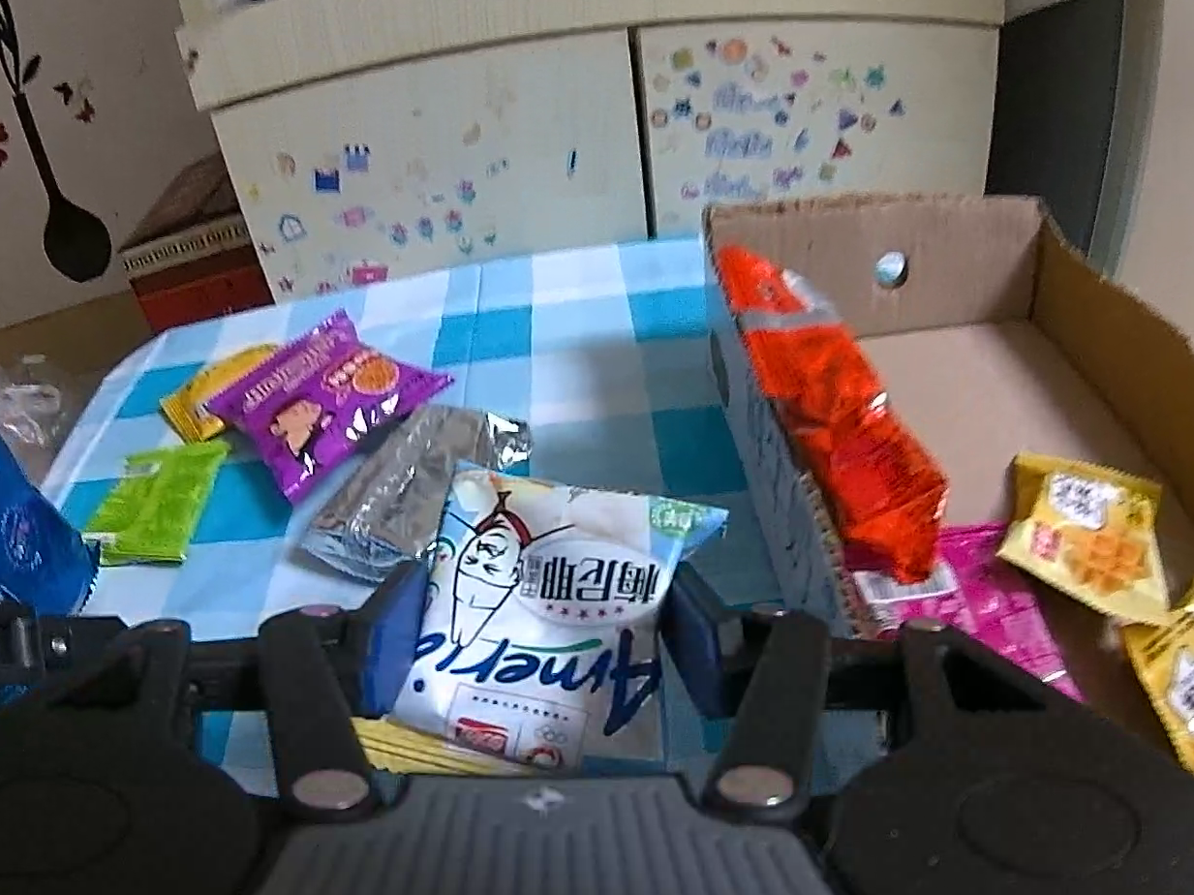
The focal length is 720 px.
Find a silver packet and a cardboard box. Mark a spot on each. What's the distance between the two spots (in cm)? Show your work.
Silver packet: pixel (382, 518), depth: about 26.1 cm
Cardboard box: pixel (1005, 348), depth: about 30.6 cm
Difference across the image: about 30.0 cm
Depth difference = 30.6 - 26.1 = 4.5 cm
Distance = sqrt(difference across the image^2 + depth difference^2) = sqrt(30.0^2 + 4.5^2) = 30.3 cm
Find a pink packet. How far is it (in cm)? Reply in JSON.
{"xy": [973, 593], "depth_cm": 19.4}
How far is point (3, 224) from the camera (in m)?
0.869
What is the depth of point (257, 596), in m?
0.274
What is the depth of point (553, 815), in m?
0.054
